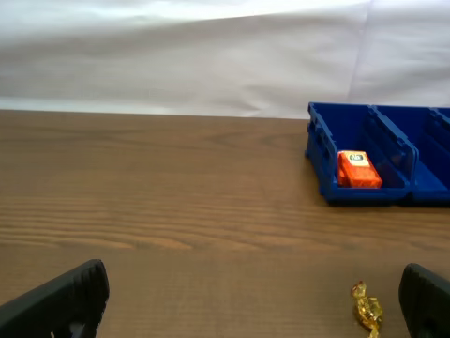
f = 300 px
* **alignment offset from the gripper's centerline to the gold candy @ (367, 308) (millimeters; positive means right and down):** (95, 145)
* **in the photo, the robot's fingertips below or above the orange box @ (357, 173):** below
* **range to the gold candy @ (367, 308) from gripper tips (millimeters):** 206
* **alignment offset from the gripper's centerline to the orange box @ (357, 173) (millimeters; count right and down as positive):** (118, 97)
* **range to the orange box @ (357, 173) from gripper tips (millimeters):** 311
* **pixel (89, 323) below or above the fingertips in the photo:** below
